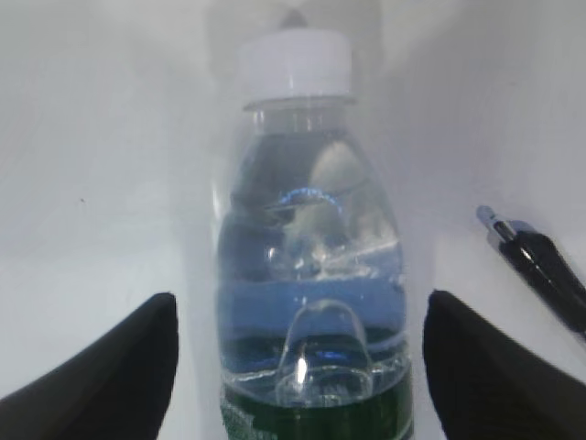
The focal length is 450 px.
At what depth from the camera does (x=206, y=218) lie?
0.17 m

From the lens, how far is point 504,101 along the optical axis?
0.16 m

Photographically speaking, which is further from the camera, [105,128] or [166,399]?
[105,128]

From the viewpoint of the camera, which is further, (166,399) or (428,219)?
(428,219)

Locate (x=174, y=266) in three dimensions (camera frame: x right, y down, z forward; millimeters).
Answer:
(-44, 23, 169)

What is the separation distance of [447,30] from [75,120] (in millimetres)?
134

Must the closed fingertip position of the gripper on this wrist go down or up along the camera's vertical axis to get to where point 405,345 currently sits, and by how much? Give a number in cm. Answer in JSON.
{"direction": "down", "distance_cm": 2.3}

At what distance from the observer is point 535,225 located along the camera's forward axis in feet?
0.56

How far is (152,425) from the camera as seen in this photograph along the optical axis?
10.2cm

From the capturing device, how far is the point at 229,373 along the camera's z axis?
131 millimetres

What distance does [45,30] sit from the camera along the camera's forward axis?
0.15 m

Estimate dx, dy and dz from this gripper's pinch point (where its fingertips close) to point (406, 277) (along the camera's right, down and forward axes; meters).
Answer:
(0.041, -0.004, 0.051)

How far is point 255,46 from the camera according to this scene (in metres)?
0.16

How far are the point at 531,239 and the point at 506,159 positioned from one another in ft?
0.10

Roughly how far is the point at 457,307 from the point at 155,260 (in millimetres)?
109

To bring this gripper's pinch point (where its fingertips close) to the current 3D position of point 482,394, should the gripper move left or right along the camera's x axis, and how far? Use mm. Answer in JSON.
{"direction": "right", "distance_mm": 34}

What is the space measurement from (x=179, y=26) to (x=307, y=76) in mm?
63

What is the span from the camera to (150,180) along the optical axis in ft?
0.54

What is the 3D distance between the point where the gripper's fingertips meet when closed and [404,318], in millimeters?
66

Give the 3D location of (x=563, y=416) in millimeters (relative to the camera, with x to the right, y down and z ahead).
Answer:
(39, 31, 66)

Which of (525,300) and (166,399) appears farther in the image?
(525,300)

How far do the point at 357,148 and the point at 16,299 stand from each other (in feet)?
0.45

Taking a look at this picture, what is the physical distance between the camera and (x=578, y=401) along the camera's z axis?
0.07 m

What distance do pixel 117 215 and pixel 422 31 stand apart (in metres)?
0.13

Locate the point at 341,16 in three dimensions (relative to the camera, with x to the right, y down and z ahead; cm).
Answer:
(1.7, -6.5, 15.6)
